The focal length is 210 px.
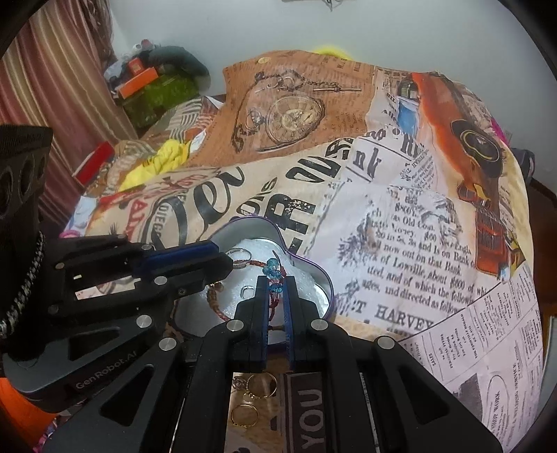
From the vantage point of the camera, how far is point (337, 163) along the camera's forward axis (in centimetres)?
21.2

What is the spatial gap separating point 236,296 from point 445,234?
0.18 metres

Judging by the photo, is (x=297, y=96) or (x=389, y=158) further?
(x=297, y=96)

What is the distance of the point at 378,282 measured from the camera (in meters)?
0.14

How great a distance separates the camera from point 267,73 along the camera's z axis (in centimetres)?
40.5

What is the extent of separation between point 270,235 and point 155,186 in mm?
278

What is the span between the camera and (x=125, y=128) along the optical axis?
1.29 m

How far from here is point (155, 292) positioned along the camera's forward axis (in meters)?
0.09

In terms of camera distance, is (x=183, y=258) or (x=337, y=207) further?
(x=337, y=207)

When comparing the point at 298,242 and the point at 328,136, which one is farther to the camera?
the point at 328,136

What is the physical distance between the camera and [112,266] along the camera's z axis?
0.10 m

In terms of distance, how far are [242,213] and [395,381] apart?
17.7 centimetres

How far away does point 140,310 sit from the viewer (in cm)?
8.0

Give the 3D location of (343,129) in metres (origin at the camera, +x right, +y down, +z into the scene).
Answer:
(0.117, -0.163, 0.308)

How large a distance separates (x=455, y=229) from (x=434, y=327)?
0.299 feet

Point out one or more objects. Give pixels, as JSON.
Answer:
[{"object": "red-cord bracelet", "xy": [273, 270]}]

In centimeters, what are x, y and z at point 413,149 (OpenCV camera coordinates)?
(19.1, -10.9, 23.0)

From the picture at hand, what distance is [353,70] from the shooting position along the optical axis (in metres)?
0.44
